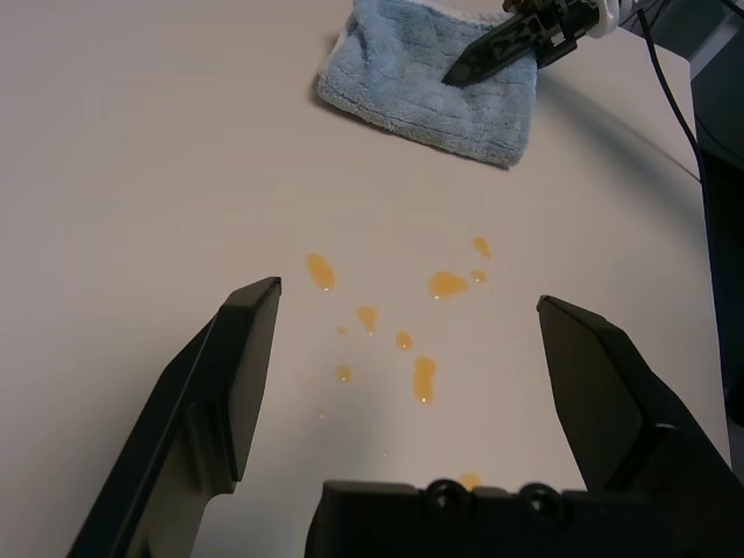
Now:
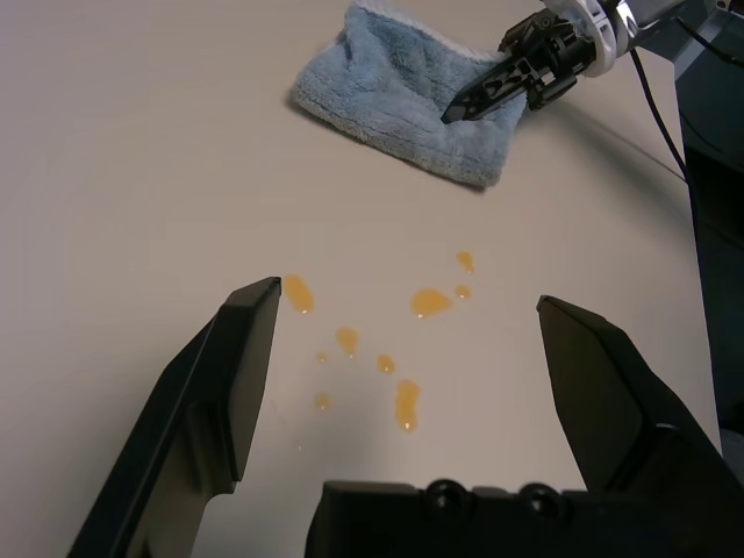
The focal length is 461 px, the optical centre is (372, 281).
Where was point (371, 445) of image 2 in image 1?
[389, 417]
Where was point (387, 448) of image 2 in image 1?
[404, 420]
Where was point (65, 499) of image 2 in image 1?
hidden
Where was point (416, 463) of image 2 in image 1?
[430, 439]
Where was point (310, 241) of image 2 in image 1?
[333, 222]
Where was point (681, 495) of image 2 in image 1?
on the gripper
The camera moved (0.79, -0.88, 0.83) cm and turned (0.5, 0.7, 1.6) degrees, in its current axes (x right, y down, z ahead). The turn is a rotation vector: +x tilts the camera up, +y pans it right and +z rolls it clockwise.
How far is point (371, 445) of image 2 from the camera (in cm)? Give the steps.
Match in image 1: (389, 417)
Lens distortion: small
Without the rotation = (389, 417) rotated by (-0.5, -0.7, -1.6) degrees = (387, 421)
Shift in y = 421 - 445 = -24 px
Pixels from centre = 421 - 281 = 140 px
Depth = (focal length * move down - pixels from centre * move ahead) / shift = (461 * (-0.88) - 140 * 0.83) / (-24) = (-405.68 - 116.2) / (-24) = -521.88 / (-24) = 21.7 cm
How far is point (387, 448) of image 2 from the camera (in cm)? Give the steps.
Match in image 1: (404, 420)
Lens distortion: small
Without the rotation = (404, 420) rotated by (-0.5, -0.7, -1.6) degrees = (402, 423)
Shift in y = 423 - 448 = -25 px
Pixels from centre = 423 - 281 = 142 px
Depth = (focal length * move down - pixels from centre * move ahead) / shift = (461 * (-0.88) - 142 * 0.83) / (-25) = (-405.68 - 117.86) / (-25) = -523.54 / (-25) = 20.9 cm
